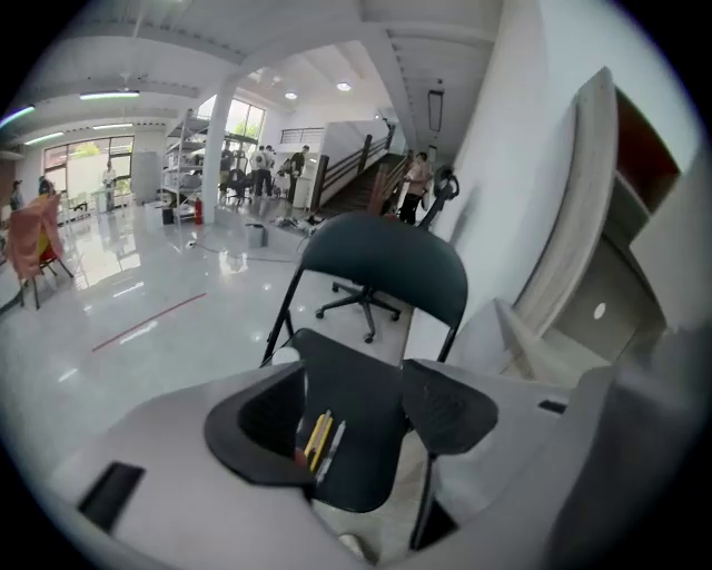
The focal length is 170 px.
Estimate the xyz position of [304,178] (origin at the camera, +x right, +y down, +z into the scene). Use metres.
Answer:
(-1.151, -2.425, 3.414)

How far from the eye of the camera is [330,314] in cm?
121.3

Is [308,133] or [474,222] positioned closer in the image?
[474,222]

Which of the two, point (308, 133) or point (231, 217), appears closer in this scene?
point (231, 217)

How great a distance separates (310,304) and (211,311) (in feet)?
2.38

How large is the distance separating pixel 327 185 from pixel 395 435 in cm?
440.6

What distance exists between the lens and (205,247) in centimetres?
160.7

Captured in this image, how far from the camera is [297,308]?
1.19 metres

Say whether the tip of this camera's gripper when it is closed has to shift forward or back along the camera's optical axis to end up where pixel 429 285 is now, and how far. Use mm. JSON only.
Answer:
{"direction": "forward", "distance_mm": 259}

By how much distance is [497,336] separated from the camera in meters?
0.33

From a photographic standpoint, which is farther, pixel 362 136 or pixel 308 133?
pixel 362 136

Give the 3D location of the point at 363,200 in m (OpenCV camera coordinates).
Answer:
(0.225, -2.069, 3.929)

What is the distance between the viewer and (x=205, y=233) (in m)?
1.93

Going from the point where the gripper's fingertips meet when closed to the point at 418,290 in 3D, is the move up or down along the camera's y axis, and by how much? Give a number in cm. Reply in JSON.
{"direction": "up", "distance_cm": 3.8}

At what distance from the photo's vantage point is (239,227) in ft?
6.91

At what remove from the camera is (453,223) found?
106.7 cm

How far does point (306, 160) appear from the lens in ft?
10.76

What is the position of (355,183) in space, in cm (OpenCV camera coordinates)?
(3.5, -281.6, 427.6)

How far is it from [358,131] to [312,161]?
169.8 centimetres

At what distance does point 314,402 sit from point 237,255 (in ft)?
6.18

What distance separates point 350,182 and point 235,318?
4.63 meters

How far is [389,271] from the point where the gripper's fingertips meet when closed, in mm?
299

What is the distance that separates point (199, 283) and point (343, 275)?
1468 millimetres

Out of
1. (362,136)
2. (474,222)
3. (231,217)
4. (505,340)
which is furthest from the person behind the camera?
(362,136)

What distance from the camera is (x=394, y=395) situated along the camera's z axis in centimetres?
39.4

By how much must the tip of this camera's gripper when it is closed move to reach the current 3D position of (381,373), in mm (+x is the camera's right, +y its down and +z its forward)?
(71, 210, 343)

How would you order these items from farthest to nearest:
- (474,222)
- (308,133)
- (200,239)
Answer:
(308,133) > (200,239) > (474,222)
